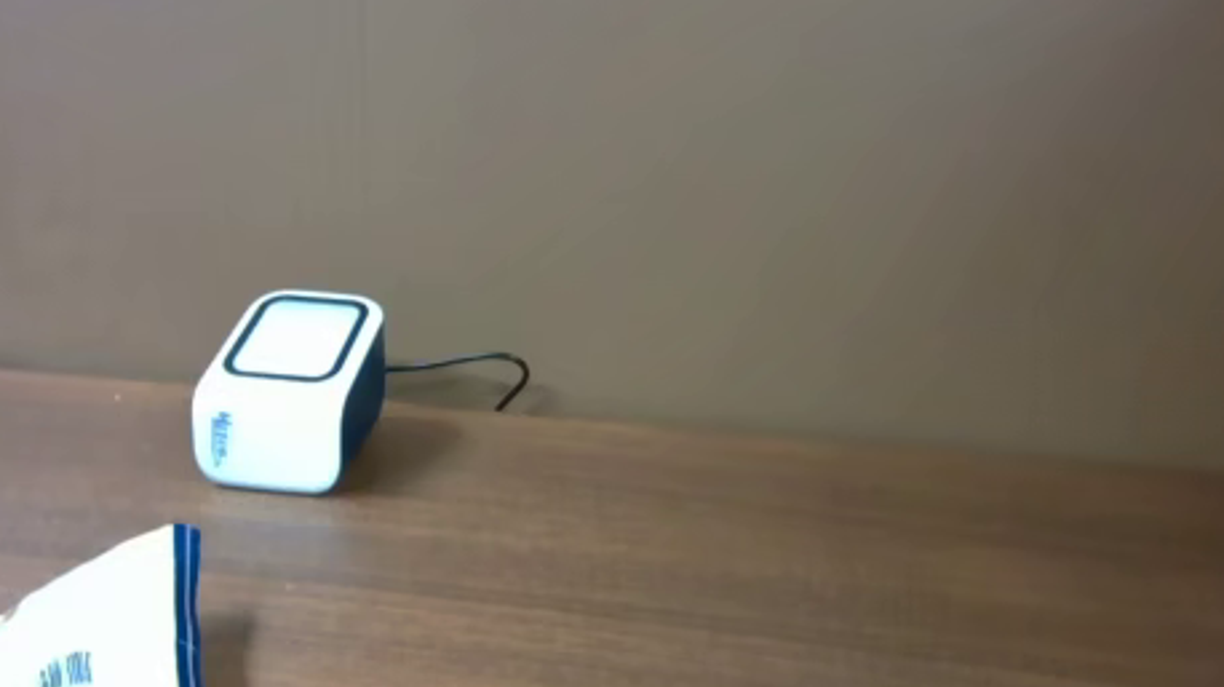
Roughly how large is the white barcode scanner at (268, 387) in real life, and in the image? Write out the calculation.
Physical size ~ 10.3 cm
Opposite edges: (200, 380), (381, 400)
Size in the image = sqrt((381 - 200)**2 + (400 - 380)**2) = 182 px
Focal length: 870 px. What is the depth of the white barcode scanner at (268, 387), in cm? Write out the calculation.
Depth = focal length * physical size / size in the image = 870 * 10.3 / 182 = 49.2 cm
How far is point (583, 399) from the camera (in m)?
0.64
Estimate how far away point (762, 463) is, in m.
0.58
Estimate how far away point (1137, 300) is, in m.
0.57
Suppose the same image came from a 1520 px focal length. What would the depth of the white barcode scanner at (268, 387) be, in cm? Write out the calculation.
Depth = focal length * physical size / size in the image = 1520 * 10.3 / 182 = 86.0 cm
